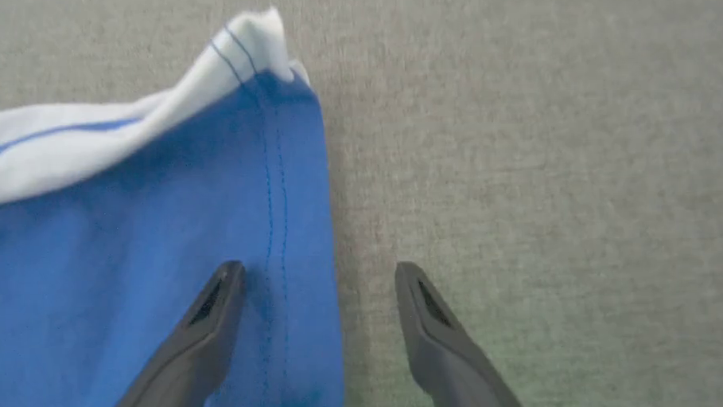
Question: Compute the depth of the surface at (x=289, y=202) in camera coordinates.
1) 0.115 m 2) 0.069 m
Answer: 1) 0.115 m

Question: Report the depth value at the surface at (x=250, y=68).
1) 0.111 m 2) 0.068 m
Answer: 1) 0.111 m

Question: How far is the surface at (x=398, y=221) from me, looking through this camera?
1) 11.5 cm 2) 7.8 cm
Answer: 1) 11.5 cm

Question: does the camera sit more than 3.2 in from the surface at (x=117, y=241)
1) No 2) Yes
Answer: 2) Yes

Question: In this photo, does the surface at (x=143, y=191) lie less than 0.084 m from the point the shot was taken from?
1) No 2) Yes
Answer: 1) No

